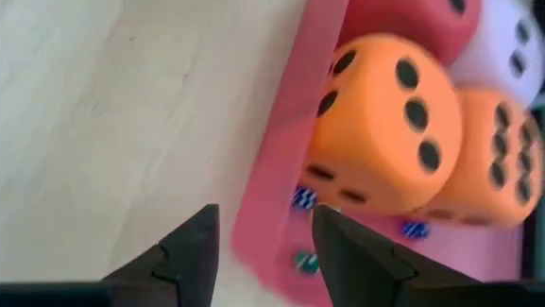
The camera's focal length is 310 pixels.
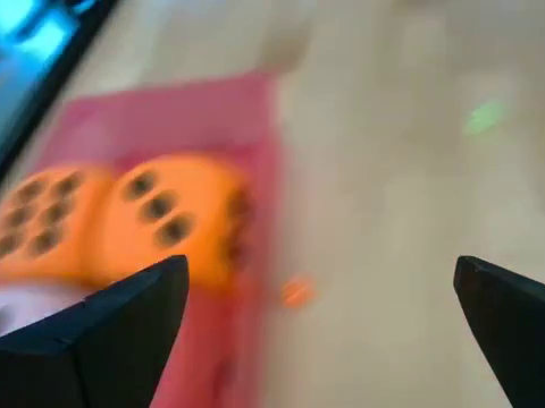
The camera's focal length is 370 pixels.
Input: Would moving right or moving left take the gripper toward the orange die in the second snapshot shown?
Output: left
